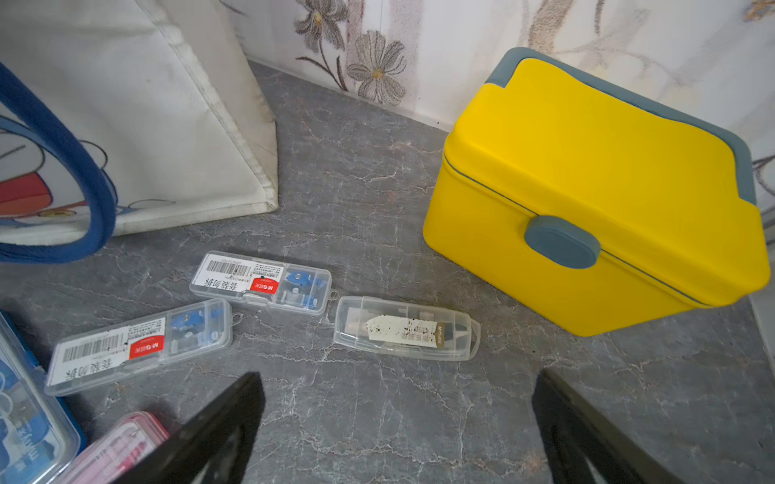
Side of the yellow box at pixel (593, 204) with respect to the end effector: left or right? -> Right.
How far ahead of your fingertips is the blue handle at pixel (103, 207), counting only the way the gripper faces? Write numbers in words. -> Eleven centimetres.
distance gripper fingertips→the pink case at pixel (133, 439)? Write numbers in words. -> Twenty-four centimetres.
How far across, left or right, is the blue handle at pixel (103, 207) from the jaws? Write numbers in words. -> Left by twenty centimetres.
